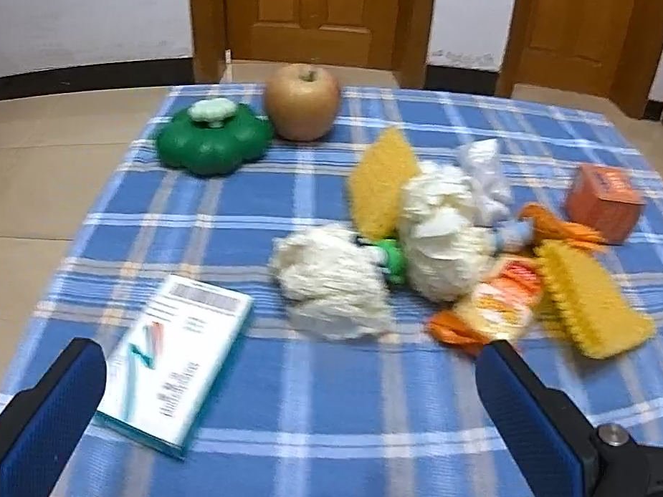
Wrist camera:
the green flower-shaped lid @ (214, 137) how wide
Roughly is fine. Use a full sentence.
From the image, the width of the green flower-shaped lid @ (214, 137) is estimated at 91 mm.

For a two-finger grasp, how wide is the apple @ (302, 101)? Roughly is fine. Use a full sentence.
Side to side, the width of the apple @ (302, 101) is about 64 mm.

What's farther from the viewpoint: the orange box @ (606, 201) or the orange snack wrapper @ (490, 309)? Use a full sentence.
In terms of distance to the camera, between the orange box @ (606, 201) and the orange snack wrapper @ (490, 309) the larger belongs to the orange box.

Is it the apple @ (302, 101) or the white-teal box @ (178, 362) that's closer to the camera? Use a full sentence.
From the camera's viewpoint, the closer of the apple @ (302, 101) and the white-teal box @ (178, 362) is the white-teal box.

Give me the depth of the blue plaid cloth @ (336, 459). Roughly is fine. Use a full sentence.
The blue plaid cloth @ (336, 459) lies at roughly 172 mm from the camera.

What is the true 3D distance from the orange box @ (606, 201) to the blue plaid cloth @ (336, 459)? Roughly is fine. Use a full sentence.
The orange box @ (606, 201) and the blue plaid cloth @ (336, 459) are 252 mm apart.

